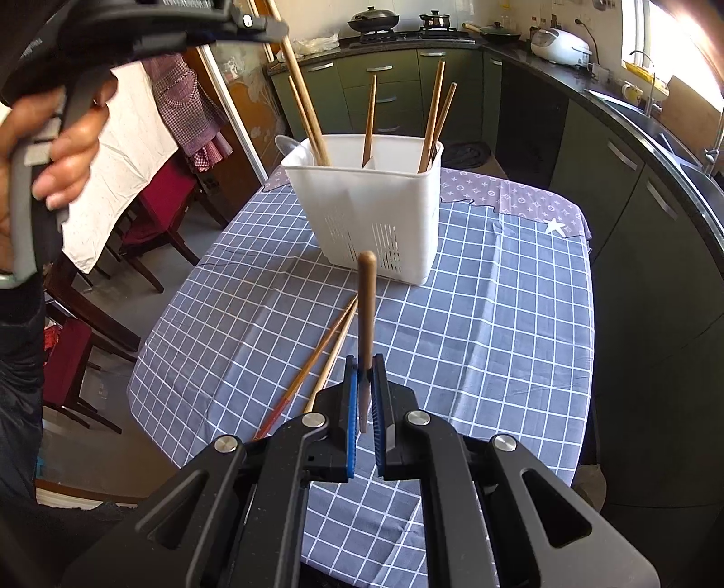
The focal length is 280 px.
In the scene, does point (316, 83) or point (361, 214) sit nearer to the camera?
point (361, 214)

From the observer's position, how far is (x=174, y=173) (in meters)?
1.096

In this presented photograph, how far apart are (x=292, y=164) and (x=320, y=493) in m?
0.323

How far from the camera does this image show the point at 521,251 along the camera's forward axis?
0.322 meters

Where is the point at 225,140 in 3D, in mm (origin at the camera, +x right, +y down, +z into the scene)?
(-660, -775, 1095)

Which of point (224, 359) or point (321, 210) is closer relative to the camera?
point (321, 210)

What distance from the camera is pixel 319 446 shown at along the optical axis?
7.4 cm

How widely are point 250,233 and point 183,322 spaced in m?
0.186

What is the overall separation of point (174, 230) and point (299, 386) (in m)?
1.316

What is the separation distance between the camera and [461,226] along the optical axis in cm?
36.1

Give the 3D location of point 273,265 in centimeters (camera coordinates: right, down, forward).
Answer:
(-12.5, -4.7, 38.9)

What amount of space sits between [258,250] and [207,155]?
1145mm

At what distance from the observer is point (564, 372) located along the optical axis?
23.3cm

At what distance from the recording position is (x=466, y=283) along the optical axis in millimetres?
314

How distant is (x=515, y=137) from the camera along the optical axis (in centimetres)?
109.1

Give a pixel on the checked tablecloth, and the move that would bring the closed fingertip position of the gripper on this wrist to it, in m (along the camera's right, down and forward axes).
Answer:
[498,317], offset (0.154, -0.016, 0.155)

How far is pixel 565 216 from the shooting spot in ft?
1.113

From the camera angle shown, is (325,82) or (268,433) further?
(325,82)
